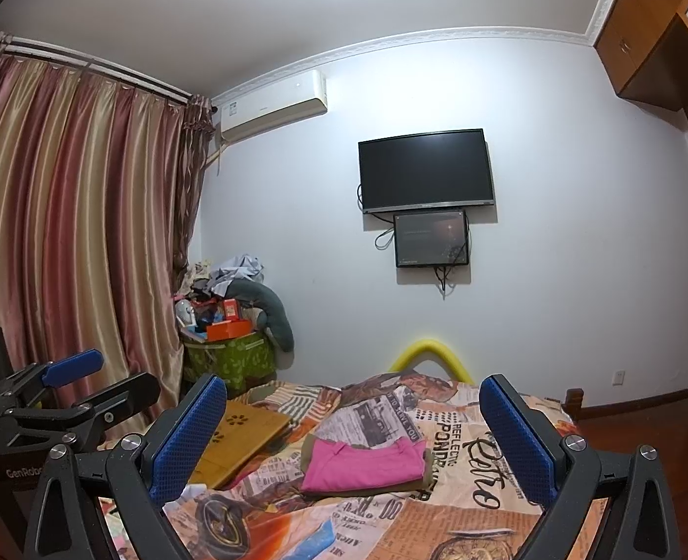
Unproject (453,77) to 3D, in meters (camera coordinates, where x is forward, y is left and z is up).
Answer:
(1.480, -0.659, 1.260)

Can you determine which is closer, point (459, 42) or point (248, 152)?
point (459, 42)

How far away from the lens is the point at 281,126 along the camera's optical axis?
1.930 m

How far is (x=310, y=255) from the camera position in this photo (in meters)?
1.890

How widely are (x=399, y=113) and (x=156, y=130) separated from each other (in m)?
1.702

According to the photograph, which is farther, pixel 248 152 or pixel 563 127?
pixel 248 152

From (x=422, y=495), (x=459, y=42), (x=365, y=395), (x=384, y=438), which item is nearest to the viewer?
(x=422, y=495)

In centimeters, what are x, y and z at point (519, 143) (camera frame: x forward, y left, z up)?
(138.2, -97.7, 78.3)

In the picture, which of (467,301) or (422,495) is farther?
(467,301)

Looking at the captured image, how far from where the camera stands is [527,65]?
1.291 m

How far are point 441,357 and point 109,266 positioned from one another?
2.024 metres

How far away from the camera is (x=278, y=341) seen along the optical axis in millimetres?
1871

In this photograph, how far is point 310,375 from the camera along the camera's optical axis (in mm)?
1931

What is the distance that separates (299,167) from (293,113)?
1.304 ft

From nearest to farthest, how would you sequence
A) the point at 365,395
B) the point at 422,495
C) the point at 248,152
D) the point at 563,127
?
the point at 422,495 < the point at 365,395 < the point at 563,127 < the point at 248,152

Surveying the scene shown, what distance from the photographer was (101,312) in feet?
4.172

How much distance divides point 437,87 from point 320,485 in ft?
6.509

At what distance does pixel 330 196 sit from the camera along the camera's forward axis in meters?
1.819

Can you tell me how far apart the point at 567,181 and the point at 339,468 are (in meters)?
1.742

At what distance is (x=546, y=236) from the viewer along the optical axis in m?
1.370

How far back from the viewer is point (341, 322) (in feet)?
6.017

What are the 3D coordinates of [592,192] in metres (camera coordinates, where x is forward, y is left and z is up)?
(1.234, -1.397, 0.519)

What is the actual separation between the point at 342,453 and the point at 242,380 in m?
1.175
